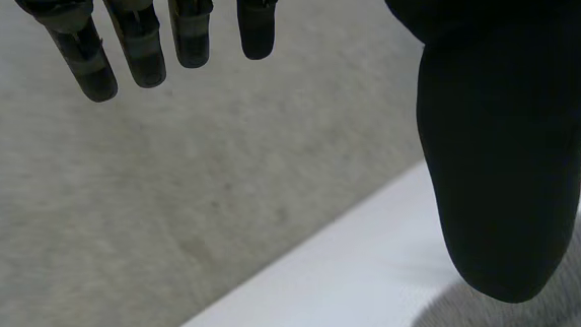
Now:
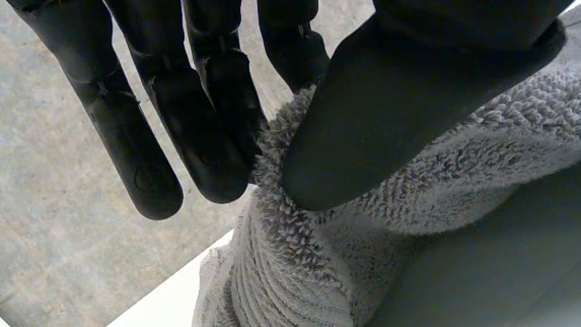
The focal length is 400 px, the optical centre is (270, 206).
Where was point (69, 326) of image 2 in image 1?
out of view
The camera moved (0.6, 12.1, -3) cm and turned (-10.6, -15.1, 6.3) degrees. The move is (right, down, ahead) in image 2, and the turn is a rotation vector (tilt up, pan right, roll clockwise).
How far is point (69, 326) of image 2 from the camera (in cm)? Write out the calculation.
Match in image 1: out of view, so can't triangulate
Estimated depth ≈ 66.5 cm
